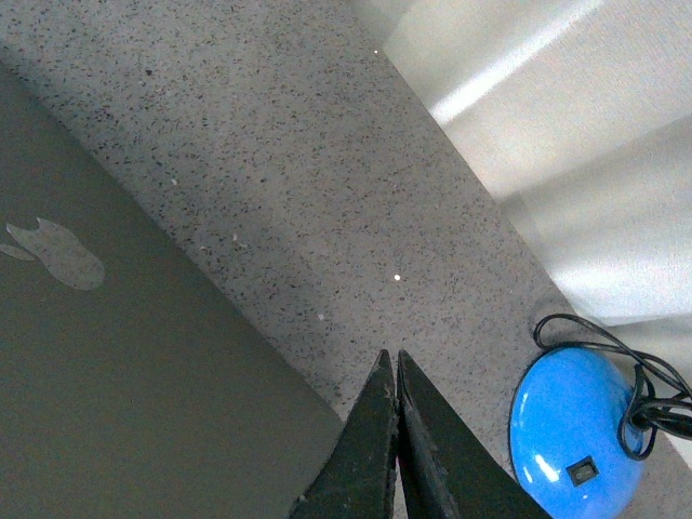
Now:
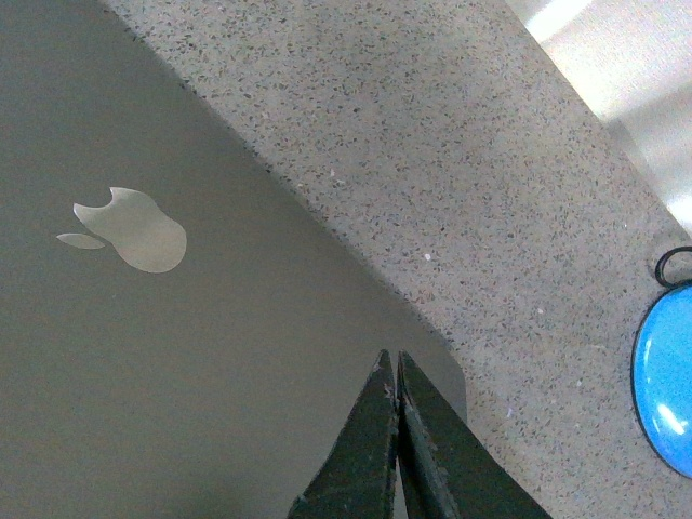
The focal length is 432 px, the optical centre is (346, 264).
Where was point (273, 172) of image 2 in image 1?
[177, 234]
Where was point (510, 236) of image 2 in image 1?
[402, 299]
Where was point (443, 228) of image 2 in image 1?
[338, 291]
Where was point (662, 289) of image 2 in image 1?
[540, 350]
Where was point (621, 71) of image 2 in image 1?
[504, 159]
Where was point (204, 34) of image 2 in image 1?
[122, 105]
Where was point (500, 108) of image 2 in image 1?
[400, 183]
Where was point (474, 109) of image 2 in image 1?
[375, 183]
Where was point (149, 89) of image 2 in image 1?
[62, 154]
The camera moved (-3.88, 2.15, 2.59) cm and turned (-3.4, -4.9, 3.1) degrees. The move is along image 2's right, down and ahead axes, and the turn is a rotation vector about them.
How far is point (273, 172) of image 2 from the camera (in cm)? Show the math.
Same point in image 1: (177, 234)
Lens distortion: small
Corrected for the turn = (177, 234) rotated by (3.4, 4.9, -3.1) degrees = (216, 217)
Shift in x = 216 - 273 = -57 px
Pixels from centre = 216 - 346 = -130 px
Depth = (focal length * move right - pixels from centre * move ahead) / shift = (432 * (-3.88) - (-130) * 2.59) / (-57) = (-1676.16 - (-336.7)) / (-57) = -1339.46 / (-57) = 23.5 cm
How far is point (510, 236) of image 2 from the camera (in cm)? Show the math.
Same point in image 1: (402, 299)
Lens distortion: small
Corrected for the turn = (402, 299) rotated by (3.4, 4.9, -3.1) degrees = (441, 269)
Shift in x = 441 - 510 = -69 px
Pixels from centre = 441 - 346 = 95 px
Depth = (focal length * move right - pixels from centre * move ahead) / shift = (432 * (-3.88) - 95 * 2.59) / (-69) = (-1676.16 - 246.05) / (-69) = -1922.21 / (-69) = 27.9 cm
